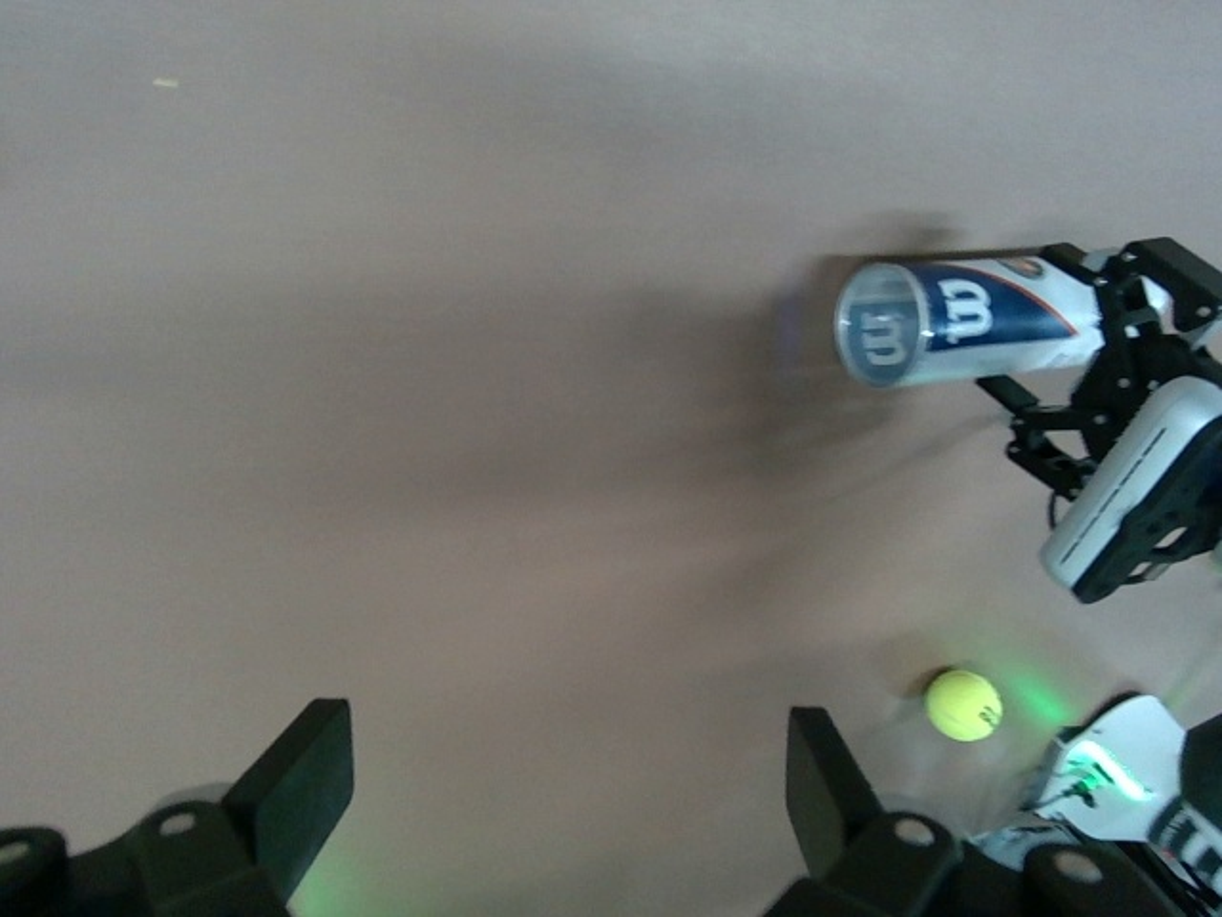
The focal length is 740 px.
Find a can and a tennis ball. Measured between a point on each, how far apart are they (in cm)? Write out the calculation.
Can: pixel (919, 323), depth ≈ 38.6 cm
Tennis ball: pixel (961, 698), depth ≈ 70.4 cm
Offset across the image ≈ 34.3 cm
Depth offset = 70.4 − 38.6 = 31.8 cm
Straight-line distance = √(offset across the image² + depth offset²) = √(34.3² + 31.8²) = 46.8 cm
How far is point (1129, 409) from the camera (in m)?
0.380
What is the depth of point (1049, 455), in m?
0.439
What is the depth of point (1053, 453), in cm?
43.8
